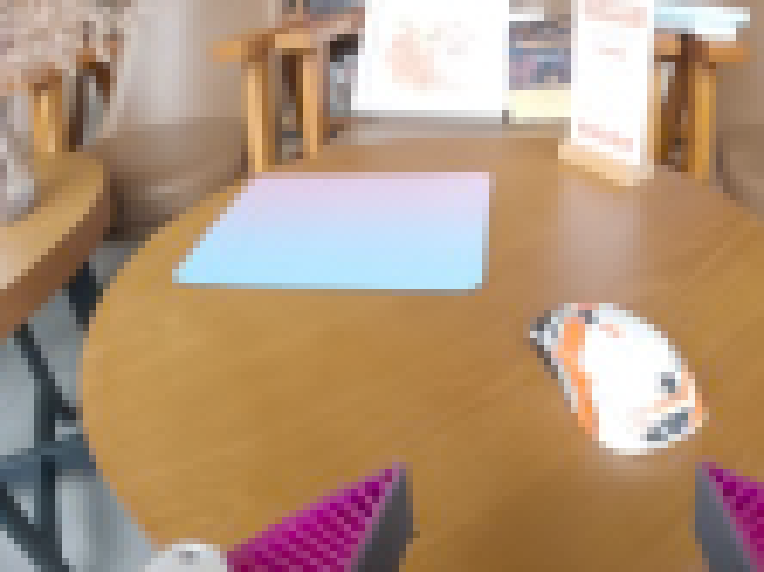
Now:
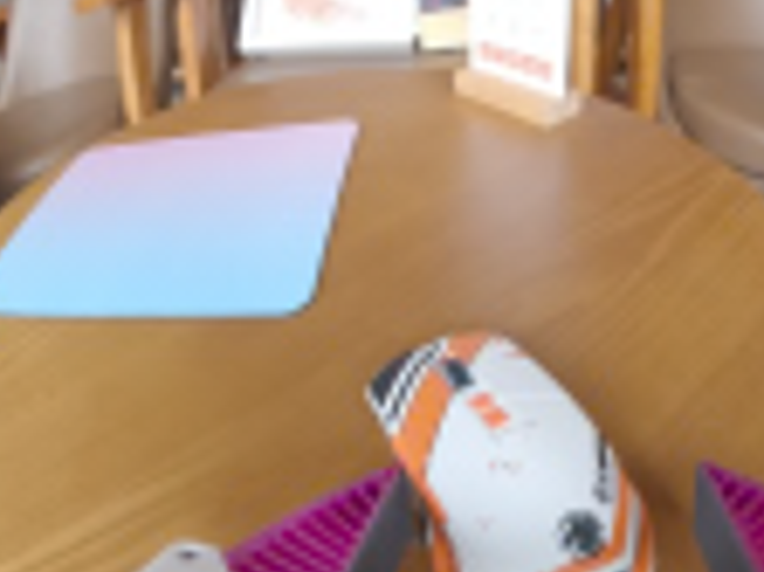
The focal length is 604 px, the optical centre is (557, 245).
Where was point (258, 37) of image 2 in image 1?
[367, 100]
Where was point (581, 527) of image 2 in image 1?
[667, 380]
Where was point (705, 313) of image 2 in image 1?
[735, 303]
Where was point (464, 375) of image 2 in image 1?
[592, 317]
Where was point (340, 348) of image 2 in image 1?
[505, 311]
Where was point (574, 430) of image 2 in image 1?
[660, 340]
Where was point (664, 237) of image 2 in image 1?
[710, 259]
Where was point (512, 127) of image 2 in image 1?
[603, 185]
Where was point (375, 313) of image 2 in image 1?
[525, 293]
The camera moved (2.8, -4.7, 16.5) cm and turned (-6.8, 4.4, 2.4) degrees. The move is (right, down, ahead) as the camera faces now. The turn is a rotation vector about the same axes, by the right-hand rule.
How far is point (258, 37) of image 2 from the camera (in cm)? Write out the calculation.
In image 1: (367, 100)
Lens distortion: too large to triangulate
Estimated depth ≈ 84.2 cm
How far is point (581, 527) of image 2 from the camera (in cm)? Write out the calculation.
In image 1: (667, 380)
Lens distortion: too large to triangulate
Estimated depth ≈ 15.7 cm
